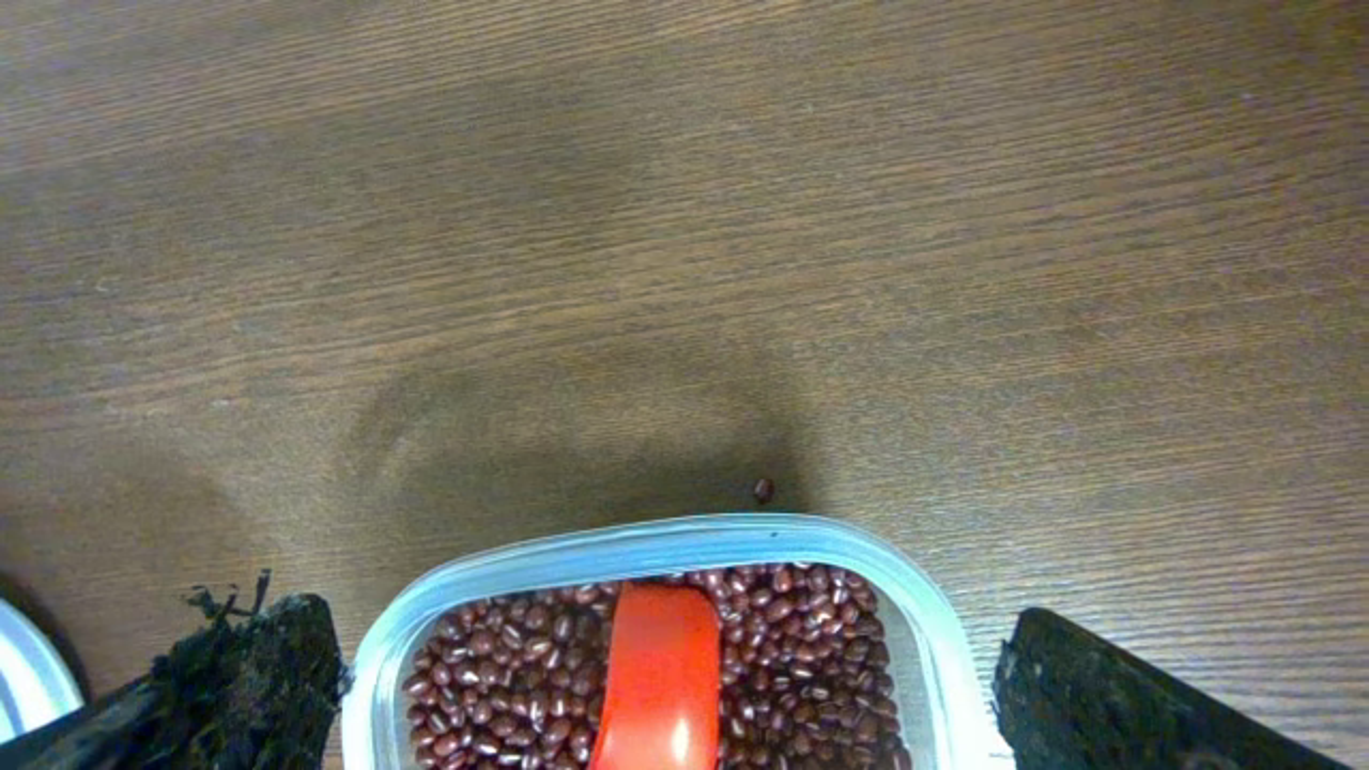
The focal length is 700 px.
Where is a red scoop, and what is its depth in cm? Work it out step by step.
Pixel: (659, 685)
Endpoints: (609, 675), (720, 678)
Apparent span = sqrt((720 - 609)^2 + (678 - 675)^2) = 111 px
True span ≈ 3.0 cm
Depth = focal length * true span / apparent span = 700 * 3.0 / 111 = 18.9 cm
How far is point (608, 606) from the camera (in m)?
0.196
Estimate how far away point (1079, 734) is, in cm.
7.8
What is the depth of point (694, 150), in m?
0.252
